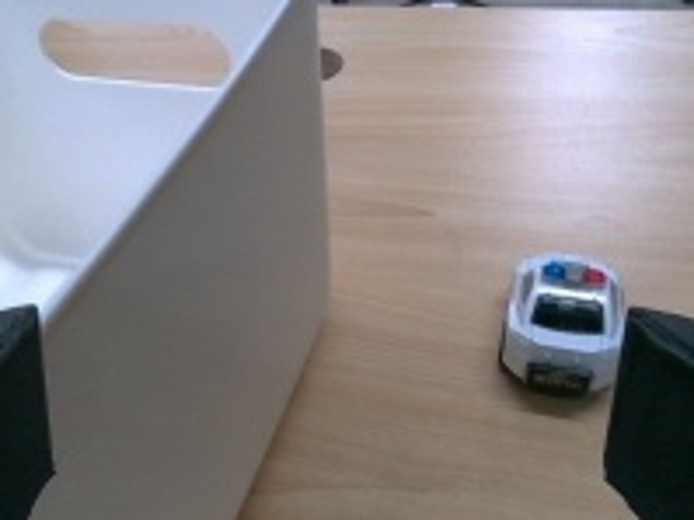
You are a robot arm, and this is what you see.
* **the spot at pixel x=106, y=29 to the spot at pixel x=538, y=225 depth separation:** 7 inches
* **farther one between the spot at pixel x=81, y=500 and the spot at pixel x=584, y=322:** The spot at pixel x=584, y=322
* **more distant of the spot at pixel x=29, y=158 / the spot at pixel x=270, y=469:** The spot at pixel x=29, y=158
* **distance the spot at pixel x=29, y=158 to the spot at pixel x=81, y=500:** 9 inches
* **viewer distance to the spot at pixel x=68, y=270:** 14 inches
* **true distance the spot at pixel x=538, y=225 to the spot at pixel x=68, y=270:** 9 inches
